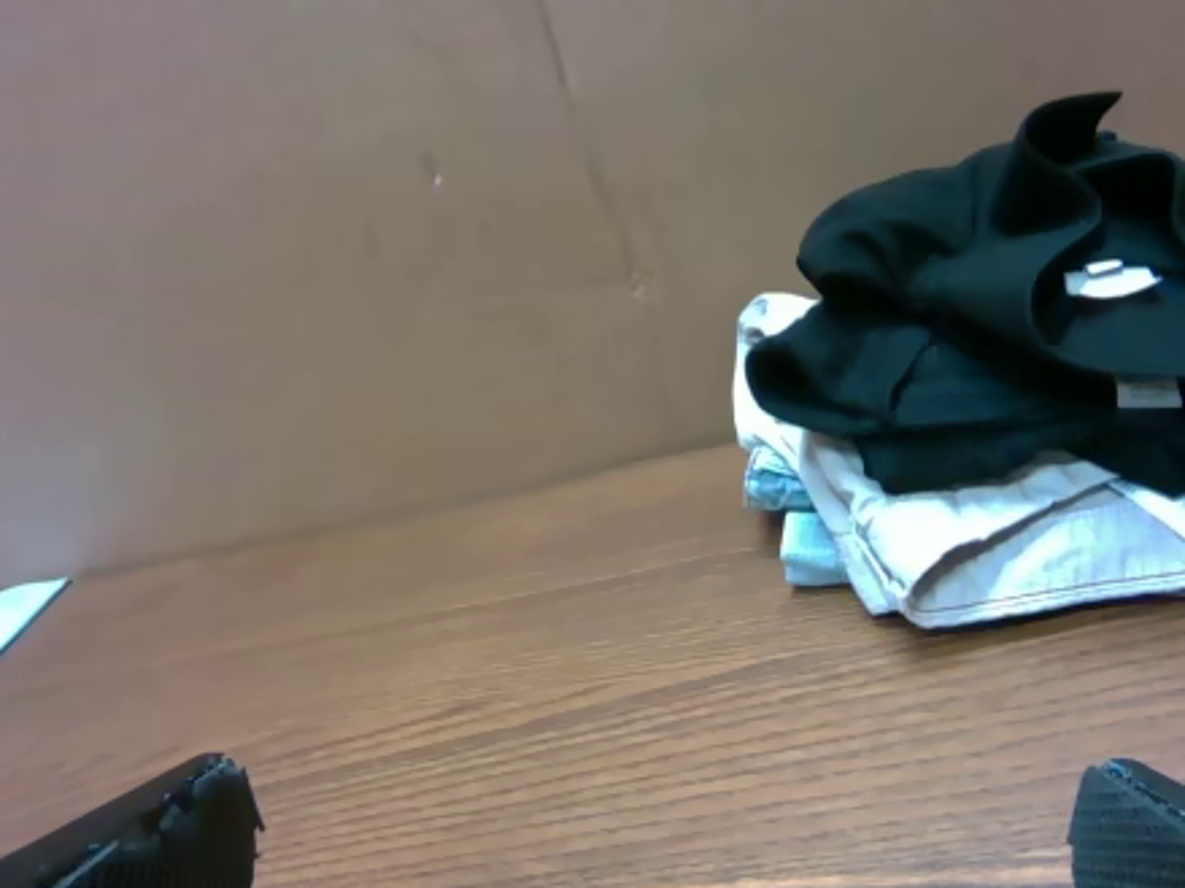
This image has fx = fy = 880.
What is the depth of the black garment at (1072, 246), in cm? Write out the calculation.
Physical span ≈ 14.1 cm
Opposite edges: (1058, 448), (1084, 98)
Apparent span = sqrt((1084 - 1058)^2 + (448 - 98)^2) = 351 px
Distance = focal length * physical span / apparent span = 880 * 14.1 / 351 = 35.4 cm
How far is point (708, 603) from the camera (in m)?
0.467
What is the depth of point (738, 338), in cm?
57.4
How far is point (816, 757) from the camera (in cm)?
34.6
